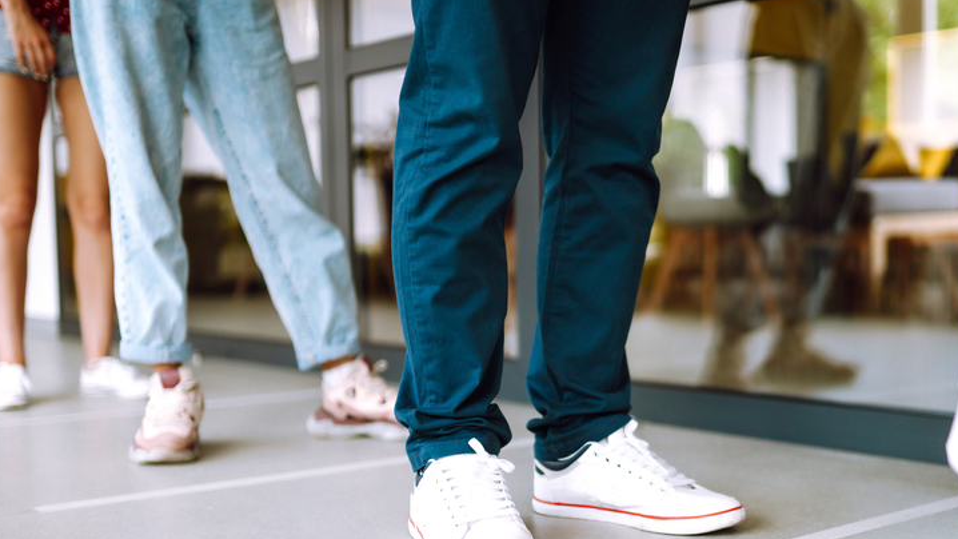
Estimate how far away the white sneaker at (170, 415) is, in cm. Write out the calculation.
Edge pixels: (180, 366), (180, 462)
Actual size across the line of sight ≈ 15.6 cm
Apparent size = 462 - 366 = 96 px
Focal length ≈ 1030 px
Depth = focal length · actual size / apparent size = 1030 · 15.6 / 96 = 167.4 cm
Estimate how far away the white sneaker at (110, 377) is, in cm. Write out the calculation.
Edge pixels: (79, 375), (149, 380)
Actual size across the line of sight ≈ 16.5 cm
Apparent size = √((149 - 79)² + (380 - 375)²) = 70 px
Depth = focal length · actual size / apparent size = 1030 · 16.5 / 70 = 242.8 cm
